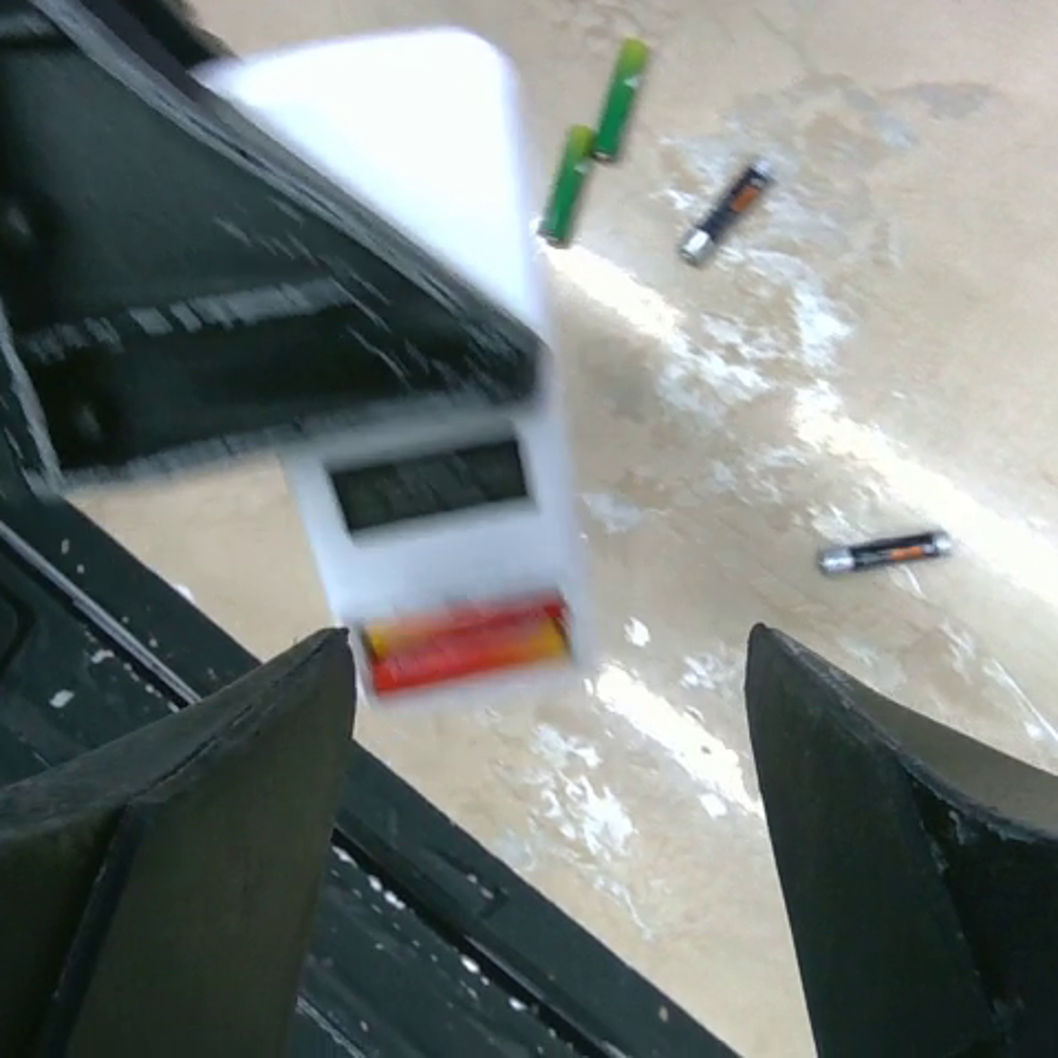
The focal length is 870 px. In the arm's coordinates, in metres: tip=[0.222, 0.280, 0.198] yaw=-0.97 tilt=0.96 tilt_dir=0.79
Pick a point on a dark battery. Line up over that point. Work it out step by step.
Dark battery: pixel (926, 545)
Where the gripper would land: (602, 634)
Gap right in the image ≈ 0.087 m
Gap up in the image ≈ 0.025 m
Image right, in the arm's axes = (cos(yaw), sin(yaw)) = (cos(-0.97), sin(-0.97)) = (0.565, -0.825)
Image up, in the arm's axes = (-sin(yaw), cos(yaw)) = (0.825, 0.565)
Move = gap right × image right + gap up × image up = 0.087 × (0.565, -0.825) + 0.025 × (0.825, 0.565) = (0.070, -0.058) m
Goal = tip + move = (0.222, 0.280) + (0.070, -0.058) = (0.292, 0.222) m
Distance to move = √(0.070² + (-0.058)²) = 0.091 m
Lined up already (within 0.02 m)? 0.091 ≥ 0.02, so no
